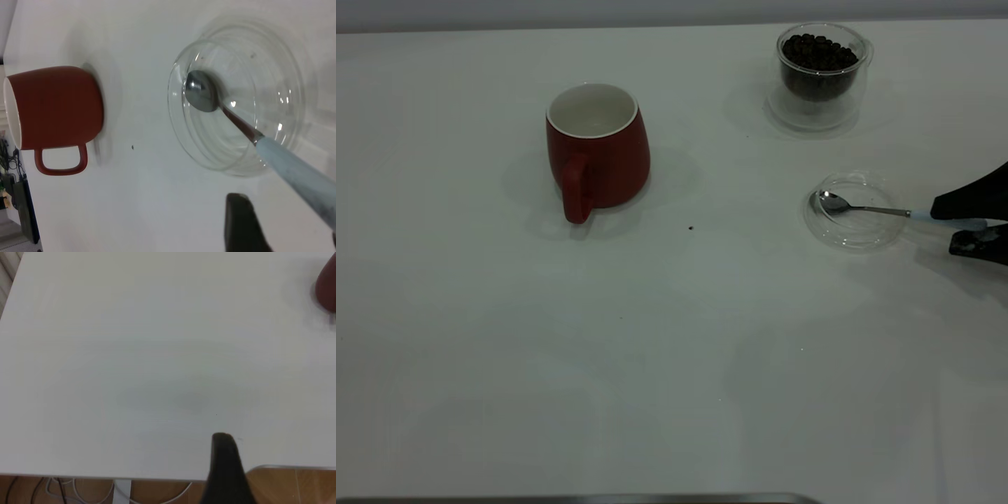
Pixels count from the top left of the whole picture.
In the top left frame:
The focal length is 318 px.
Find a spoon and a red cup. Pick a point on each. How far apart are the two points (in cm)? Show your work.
Spoon: at (294, 174), depth ≈ 12.1 cm
Red cup: at (57, 113), depth ≈ 32.9 cm
Offset across the image ≈ 16.2 cm
Depth offset = 32.9 - 12.1 = 20.8 cm
Total distance = sqrt(offset across the image^2 + depth offset^2) = sqrt(16.2^2 + 20.8^2) = 26.4 cm
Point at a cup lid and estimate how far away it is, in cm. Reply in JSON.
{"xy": [236, 152], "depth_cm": 20.2}
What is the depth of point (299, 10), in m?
0.15
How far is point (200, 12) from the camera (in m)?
0.21
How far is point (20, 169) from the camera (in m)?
1.40
